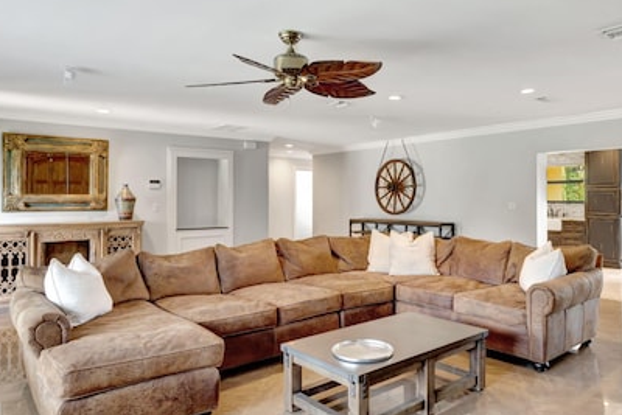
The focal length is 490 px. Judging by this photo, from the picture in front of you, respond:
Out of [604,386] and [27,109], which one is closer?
[604,386]

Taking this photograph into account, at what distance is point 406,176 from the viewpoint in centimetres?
822

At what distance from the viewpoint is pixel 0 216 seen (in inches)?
241

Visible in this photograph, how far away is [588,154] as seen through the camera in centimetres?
830

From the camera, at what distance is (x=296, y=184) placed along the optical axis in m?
11.5

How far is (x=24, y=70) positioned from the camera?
4.08 m

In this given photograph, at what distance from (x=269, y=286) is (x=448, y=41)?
8.71ft

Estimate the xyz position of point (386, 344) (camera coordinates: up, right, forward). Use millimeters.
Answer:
(-832, 471, 2990)

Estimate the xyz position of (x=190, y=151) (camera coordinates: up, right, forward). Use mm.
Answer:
(853, -1777, 7428)

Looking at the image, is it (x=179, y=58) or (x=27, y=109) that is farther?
(x=27, y=109)

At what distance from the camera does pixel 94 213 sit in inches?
263

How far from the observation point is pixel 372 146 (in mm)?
8842

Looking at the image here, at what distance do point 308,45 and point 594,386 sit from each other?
3026mm

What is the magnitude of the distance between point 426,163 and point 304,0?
19.0ft

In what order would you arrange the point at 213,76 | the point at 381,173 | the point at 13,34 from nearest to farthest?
the point at 13,34 < the point at 213,76 < the point at 381,173

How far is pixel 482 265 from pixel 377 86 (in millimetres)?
2041

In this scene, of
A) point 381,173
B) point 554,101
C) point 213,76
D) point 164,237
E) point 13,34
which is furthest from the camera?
point 381,173

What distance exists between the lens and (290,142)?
28.4ft

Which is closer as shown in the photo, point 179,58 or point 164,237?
point 179,58

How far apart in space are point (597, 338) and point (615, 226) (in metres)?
4.58

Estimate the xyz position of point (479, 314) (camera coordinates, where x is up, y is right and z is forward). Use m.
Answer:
(-0.88, 1.40, 3.96)

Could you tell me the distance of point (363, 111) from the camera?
564cm

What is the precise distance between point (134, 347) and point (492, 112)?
4.69 m
